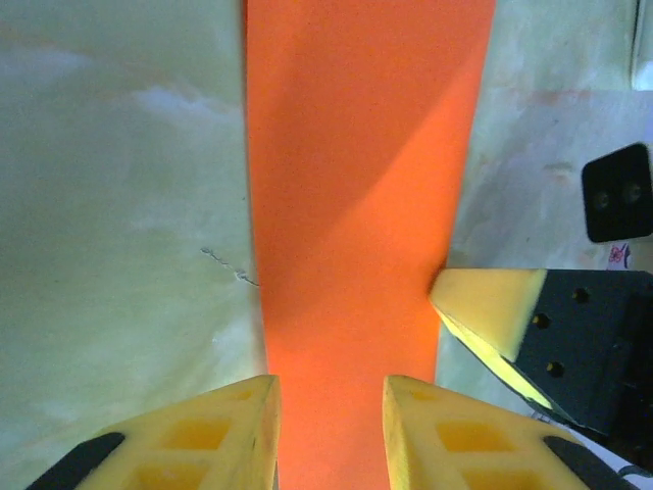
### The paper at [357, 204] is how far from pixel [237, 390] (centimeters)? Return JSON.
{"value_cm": 6.4}

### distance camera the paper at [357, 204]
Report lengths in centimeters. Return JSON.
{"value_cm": 12.1}

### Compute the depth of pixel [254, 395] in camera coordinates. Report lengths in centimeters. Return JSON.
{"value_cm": 7.9}

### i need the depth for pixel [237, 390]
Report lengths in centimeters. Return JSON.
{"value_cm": 8.1}

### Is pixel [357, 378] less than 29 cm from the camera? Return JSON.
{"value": true}

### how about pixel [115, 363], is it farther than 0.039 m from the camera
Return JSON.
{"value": true}

